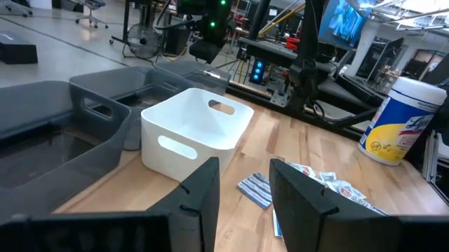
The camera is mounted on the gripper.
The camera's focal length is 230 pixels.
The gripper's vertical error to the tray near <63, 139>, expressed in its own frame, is 8.7 cm down.
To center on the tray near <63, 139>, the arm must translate left.
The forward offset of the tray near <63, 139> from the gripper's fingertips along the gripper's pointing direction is 24.2 cm.
